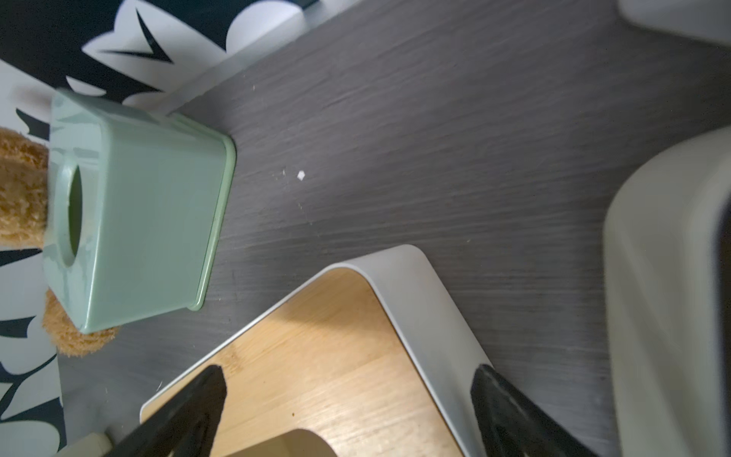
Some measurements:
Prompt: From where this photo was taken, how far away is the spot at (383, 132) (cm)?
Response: 18.9

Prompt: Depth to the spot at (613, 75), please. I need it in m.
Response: 0.128

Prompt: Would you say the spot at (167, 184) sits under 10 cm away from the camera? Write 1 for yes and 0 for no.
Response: 0

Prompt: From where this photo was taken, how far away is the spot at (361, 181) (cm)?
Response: 19.8

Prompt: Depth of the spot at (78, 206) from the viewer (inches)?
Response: 9.2

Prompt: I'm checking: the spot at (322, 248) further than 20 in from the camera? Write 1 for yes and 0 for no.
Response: 0

